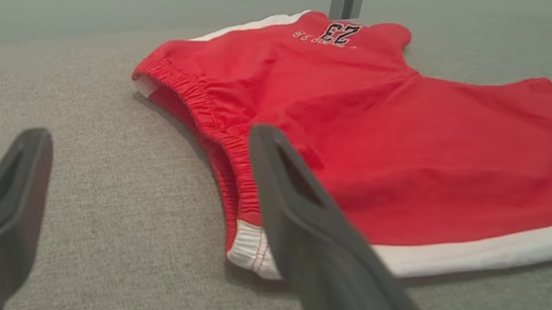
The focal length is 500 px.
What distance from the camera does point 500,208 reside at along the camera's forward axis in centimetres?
33.2

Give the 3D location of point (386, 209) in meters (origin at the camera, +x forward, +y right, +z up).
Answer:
(0.303, 0.058, -0.029)

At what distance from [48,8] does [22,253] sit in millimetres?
758

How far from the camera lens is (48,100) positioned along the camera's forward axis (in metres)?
0.360

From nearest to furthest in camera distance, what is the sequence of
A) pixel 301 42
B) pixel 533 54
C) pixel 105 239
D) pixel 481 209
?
pixel 105 239, pixel 481 209, pixel 301 42, pixel 533 54

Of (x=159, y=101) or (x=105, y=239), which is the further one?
(x=159, y=101)

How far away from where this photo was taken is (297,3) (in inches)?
35.20

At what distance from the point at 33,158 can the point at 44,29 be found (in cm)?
75.1

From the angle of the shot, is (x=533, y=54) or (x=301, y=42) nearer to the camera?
(x=301, y=42)

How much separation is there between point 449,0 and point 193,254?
3.006 feet

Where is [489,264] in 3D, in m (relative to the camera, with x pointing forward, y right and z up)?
(0.299, 0.107, -0.054)

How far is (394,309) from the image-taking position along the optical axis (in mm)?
72

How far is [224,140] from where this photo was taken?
0.959 ft

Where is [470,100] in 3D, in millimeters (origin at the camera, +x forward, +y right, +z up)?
(427, 147, 44)

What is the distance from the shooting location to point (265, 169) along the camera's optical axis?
3.79 inches

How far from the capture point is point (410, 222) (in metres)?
0.305

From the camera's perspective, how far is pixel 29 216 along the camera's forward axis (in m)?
0.079

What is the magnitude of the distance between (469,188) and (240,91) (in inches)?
5.81

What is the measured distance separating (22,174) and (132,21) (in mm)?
765

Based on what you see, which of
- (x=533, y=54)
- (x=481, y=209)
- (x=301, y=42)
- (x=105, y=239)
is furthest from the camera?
(x=533, y=54)

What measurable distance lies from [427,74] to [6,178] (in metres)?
0.439

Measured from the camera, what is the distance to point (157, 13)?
2.627 ft
